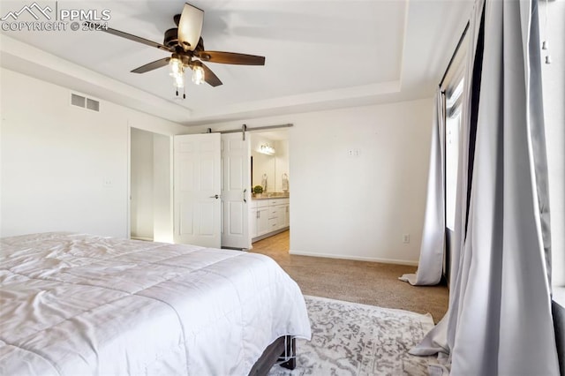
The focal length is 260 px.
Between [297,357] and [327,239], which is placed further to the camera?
[327,239]

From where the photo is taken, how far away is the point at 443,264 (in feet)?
9.33

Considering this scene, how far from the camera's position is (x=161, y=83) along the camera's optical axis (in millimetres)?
3336

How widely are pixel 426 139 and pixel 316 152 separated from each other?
156 centimetres

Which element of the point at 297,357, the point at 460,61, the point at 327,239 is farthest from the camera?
the point at 327,239

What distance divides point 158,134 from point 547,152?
5.27m

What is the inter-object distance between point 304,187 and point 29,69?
356 cm

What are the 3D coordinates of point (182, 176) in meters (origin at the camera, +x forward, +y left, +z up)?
(4.77, 1.86, 0.22)

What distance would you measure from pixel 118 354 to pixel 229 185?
13.4 feet

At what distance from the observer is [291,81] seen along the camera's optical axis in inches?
129

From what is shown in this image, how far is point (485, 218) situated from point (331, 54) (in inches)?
86.9

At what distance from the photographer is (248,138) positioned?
14.9 feet

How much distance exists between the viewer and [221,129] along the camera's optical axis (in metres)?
4.80

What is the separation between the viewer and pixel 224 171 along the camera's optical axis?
4711 millimetres

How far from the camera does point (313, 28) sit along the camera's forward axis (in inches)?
86.7

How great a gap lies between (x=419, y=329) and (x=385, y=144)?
2.51 meters

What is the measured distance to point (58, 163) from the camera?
304cm

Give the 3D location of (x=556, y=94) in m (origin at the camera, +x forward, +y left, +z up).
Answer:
(0.92, -0.99, 0.33)

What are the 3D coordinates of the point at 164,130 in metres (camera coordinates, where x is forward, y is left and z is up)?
(4.57, 2.10, 1.03)

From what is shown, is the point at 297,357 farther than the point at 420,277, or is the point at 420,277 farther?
the point at 420,277

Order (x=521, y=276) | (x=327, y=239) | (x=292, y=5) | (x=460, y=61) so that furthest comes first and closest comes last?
(x=327, y=239) > (x=460, y=61) > (x=292, y=5) > (x=521, y=276)

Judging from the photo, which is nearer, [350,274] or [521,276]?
[521,276]

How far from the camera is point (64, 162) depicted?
10.2ft
